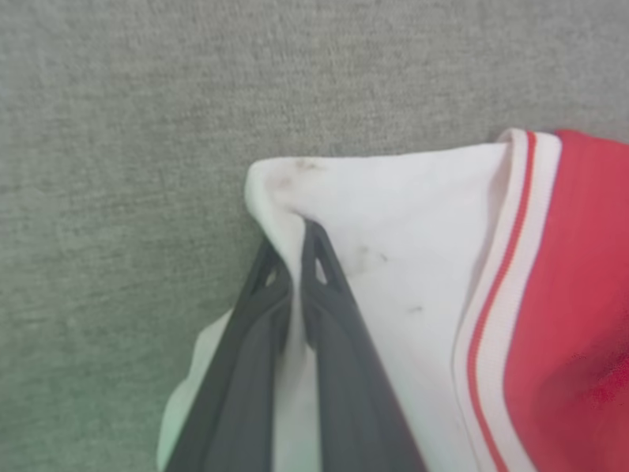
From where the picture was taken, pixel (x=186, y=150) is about four inches away.
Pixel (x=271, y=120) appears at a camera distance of four inches.
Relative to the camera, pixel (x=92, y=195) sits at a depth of three inches.
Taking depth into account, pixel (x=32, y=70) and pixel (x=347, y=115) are three inches apart.
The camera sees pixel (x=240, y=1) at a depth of four inches.
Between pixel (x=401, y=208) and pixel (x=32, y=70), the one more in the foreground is pixel (x=32, y=70).
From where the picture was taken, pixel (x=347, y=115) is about four inches away.
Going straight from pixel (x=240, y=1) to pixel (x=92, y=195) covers two inches.
